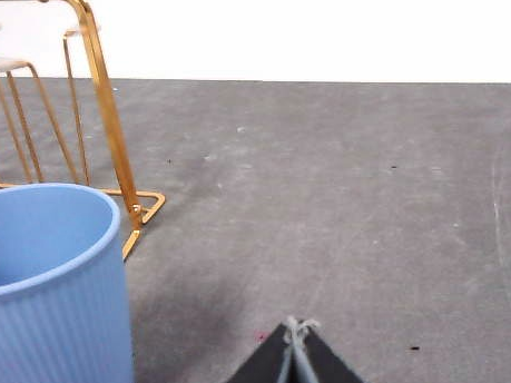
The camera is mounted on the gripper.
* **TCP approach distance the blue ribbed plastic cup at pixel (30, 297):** 5.1 cm
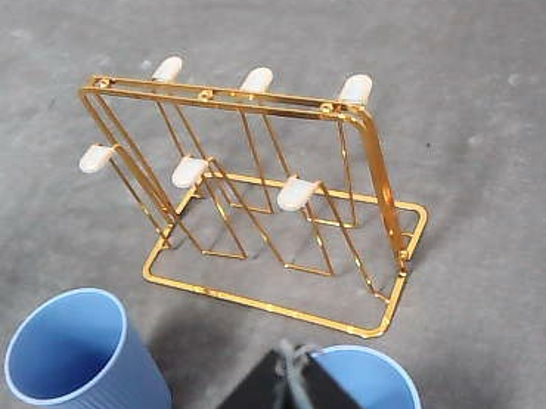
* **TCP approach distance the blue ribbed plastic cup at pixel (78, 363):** 31.8 cm
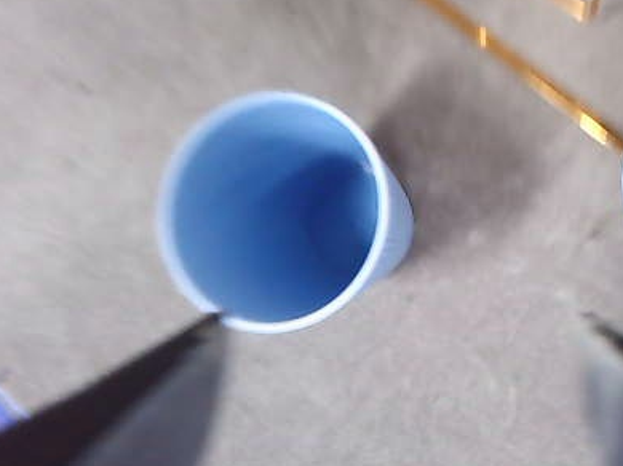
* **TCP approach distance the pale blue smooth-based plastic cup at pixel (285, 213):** 20.4 cm
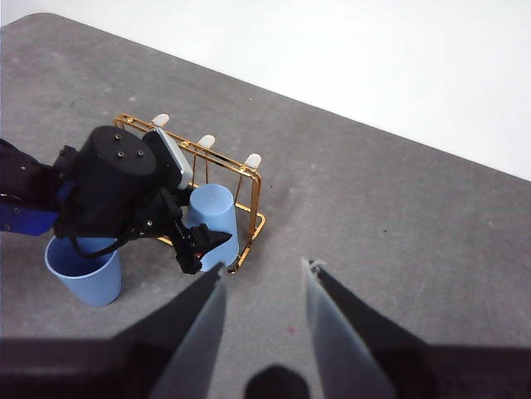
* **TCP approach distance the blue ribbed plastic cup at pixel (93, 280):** 28.5 cm
